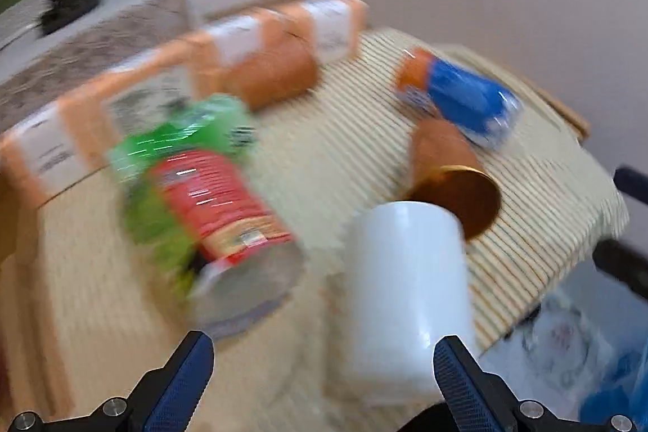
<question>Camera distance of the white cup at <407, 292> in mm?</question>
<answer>165</answer>
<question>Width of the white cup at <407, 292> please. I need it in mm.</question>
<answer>73</answer>
